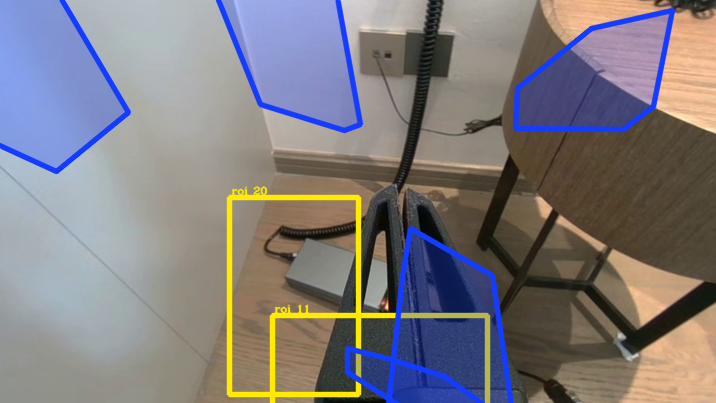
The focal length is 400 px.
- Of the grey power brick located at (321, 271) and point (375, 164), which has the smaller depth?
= grey power brick located at (321, 271)
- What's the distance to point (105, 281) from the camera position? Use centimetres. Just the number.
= 48.2
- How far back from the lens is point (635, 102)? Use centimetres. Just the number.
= 30.3
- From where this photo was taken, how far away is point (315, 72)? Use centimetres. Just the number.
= 82.5
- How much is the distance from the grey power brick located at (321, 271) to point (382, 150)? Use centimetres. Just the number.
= 34.2
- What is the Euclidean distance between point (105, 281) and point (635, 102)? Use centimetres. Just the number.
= 58.1
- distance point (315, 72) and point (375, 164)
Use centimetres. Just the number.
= 28.3
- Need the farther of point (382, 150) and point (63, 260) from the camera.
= point (382, 150)
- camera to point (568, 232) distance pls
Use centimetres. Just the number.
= 95.3
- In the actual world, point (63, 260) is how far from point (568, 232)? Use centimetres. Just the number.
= 98.7
